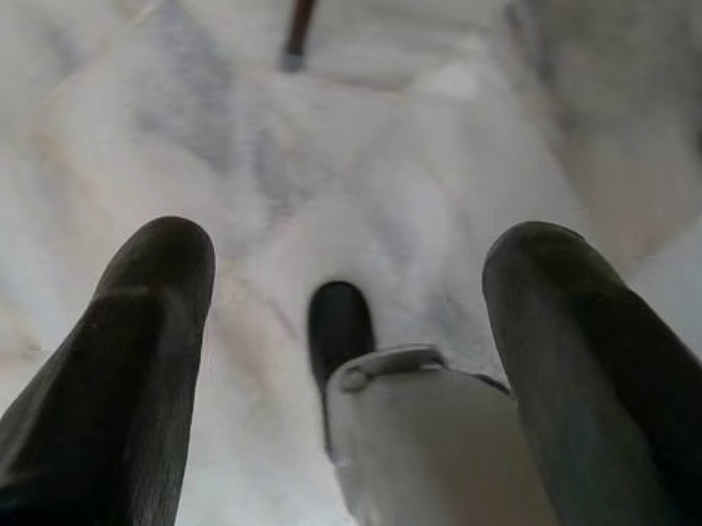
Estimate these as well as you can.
How far is the pale marble floor at (52, 127) from where the picture was taken? Use a full sentence. -> The pale marble floor at (52, 127) appears at a camera distance of 609 mm.
Say the depth of the point at (60, 153). Use a full sentence. -> The camera sees the point at (60, 153) at a depth of 611 mm.
What's the distance between the pale marble floor at (52, 127) and the point at (34, 182)? Use a full sentence. -> From the pale marble floor at (52, 127) to the point at (34, 182) it is 60 mm.
quick q: the point at (455, 207) under 1100 mm from the cam? (yes/no) -> Yes.
How far into the scene is the point at (249, 393), counting from the camera? Use a full sentence. -> In camera coordinates, the point at (249, 393) has a depth of 637 mm.
Camera distance of the point at (432, 91)? Use a full sentence. -> From the lens, the point at (432, 91) is about 643 mm away.
How far is the point at (34, 182) from me, looking through this camera? Use a full sentence. -> The z-distance from the camera to the point at (34, 182) is 610 mm.
Need depth of the point at (5, 155) from the camera. Use a full sentence. -> The photo places the point at (5, 155) at a depth of 606 mm.
